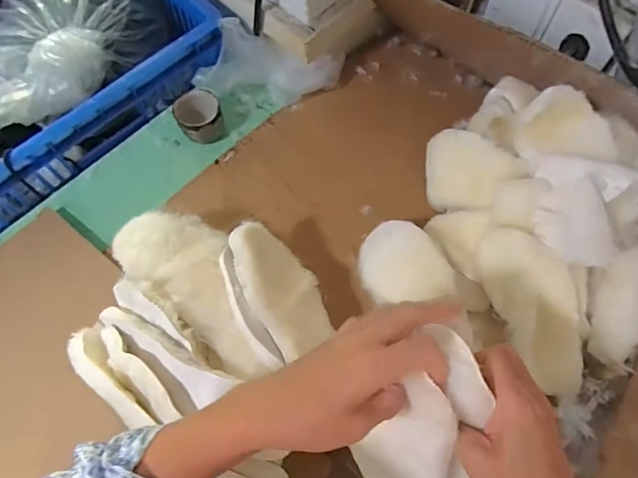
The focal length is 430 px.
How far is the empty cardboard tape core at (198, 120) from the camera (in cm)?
62.0
